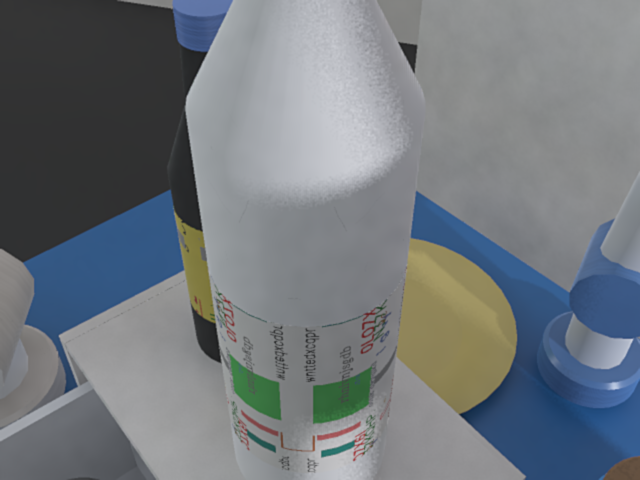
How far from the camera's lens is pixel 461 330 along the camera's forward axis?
0.701 metres

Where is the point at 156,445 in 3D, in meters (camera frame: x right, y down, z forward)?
(-0.095, 0.119, 0.431)

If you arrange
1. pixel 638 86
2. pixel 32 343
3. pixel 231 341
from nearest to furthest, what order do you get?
pixel 231 341 → pixel 32 343 → pixel 638 86

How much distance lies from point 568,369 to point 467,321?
10.8 centimetres

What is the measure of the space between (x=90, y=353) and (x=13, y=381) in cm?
17.2

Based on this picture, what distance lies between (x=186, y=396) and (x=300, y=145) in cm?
26.1

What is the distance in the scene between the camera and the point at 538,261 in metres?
1.060

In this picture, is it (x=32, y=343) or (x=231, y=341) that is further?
(x=32, y=343)

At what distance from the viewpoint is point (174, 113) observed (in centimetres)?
261.8

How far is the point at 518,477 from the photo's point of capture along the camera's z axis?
1.367 ft

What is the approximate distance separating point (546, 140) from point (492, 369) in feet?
1.315

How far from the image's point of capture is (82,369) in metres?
0.472

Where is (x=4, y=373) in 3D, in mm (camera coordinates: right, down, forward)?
(-237, 100, 559)

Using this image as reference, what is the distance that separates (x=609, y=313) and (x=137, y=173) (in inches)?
78.42

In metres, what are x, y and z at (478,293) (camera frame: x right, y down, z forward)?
(0.155, 0.052, 0.725)

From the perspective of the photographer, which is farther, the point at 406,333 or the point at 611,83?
the point at 611,83

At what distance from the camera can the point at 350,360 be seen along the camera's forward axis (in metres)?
0.318

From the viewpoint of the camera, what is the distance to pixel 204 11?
0.326 meters

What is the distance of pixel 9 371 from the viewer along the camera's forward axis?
60.1 centimetres

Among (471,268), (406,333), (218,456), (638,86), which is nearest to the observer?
(218,456)

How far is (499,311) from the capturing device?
70.6 cm

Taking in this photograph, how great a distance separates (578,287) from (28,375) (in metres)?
0.453

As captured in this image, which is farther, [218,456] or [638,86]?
[638,86]
